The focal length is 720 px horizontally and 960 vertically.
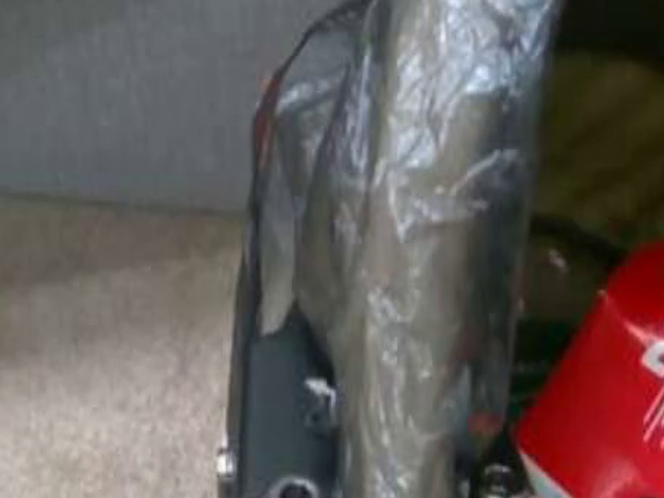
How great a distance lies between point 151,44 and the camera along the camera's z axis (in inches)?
18.73

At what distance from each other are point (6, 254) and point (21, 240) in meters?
0.01

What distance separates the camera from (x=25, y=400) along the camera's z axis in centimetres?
41.9

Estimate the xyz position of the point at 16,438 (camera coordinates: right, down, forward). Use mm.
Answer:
(-188, 84, 402)

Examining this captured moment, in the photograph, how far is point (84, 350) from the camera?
1.464 ft

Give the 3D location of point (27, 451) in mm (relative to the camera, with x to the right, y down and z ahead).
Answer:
(-179, 89, 397)

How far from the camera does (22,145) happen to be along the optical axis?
1.719ft

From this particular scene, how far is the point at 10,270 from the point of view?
19.20 inches

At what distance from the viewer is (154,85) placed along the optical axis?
19.47 inches

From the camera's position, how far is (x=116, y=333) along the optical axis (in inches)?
18.00

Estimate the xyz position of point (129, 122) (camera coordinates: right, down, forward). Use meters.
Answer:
(-0.148, -0.069, 0.512)

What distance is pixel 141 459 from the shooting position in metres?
0.40

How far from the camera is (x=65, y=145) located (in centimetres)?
52.4
